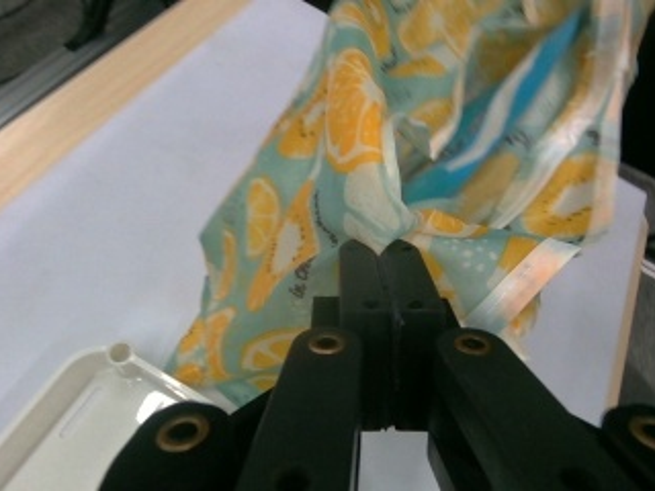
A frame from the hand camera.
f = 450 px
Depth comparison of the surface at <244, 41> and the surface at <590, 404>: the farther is the surface at <244, 41>.
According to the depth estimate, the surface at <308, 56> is 49 cm from the camera.
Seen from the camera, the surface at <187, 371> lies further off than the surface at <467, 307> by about 20 cm.
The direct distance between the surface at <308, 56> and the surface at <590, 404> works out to 44 cm.
